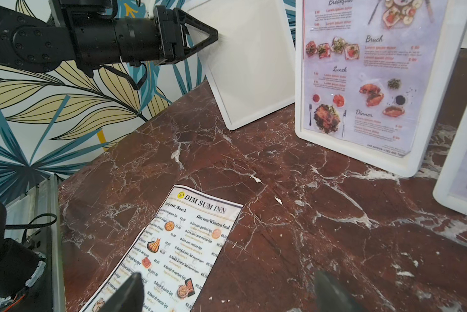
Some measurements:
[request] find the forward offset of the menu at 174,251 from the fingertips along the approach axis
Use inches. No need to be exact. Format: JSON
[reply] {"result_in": 6}
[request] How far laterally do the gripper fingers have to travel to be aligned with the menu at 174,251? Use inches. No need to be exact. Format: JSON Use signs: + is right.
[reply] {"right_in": -3}
